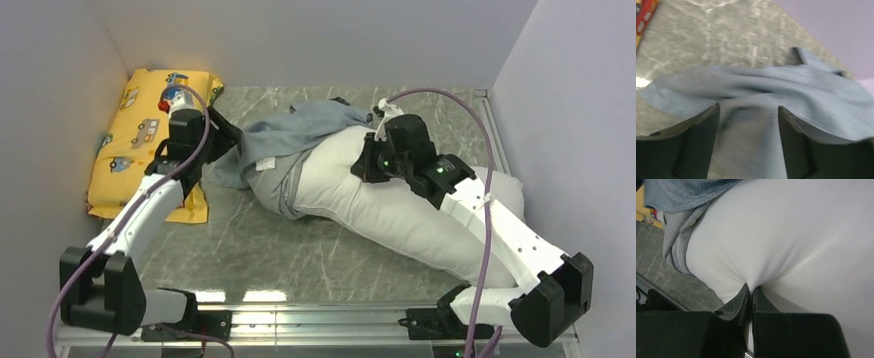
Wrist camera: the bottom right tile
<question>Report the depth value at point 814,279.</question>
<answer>about 13.0 centimetres</answer>
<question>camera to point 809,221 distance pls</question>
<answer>about 12.8 centimetres</answer>
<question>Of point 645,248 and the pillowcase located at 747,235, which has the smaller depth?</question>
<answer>the pillowcase located at 747,235</answer>
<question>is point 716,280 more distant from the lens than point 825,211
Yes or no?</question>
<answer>yes</answer>
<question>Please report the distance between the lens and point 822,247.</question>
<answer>about 12.6 centimetres</answer>
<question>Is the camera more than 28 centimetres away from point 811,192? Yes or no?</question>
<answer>no</answer>
